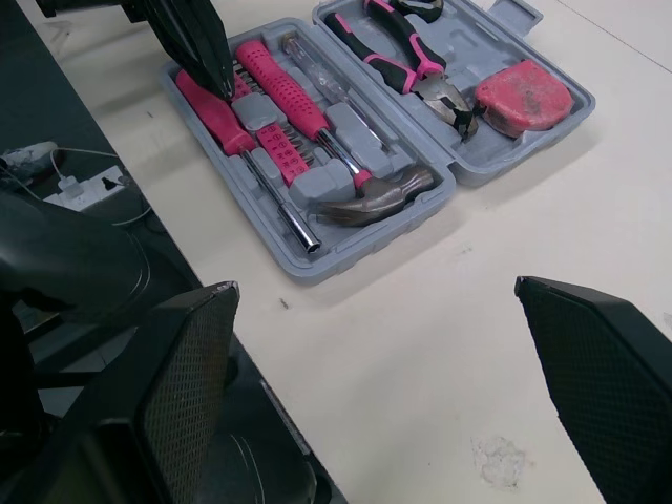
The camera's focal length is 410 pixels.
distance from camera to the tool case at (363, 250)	241 millimeters
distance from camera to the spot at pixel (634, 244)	262 millimeters
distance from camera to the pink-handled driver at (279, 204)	255 millimeters
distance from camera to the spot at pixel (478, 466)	202 millimeters
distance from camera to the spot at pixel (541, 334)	93 millimeters
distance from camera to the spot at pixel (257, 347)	227 millimeters
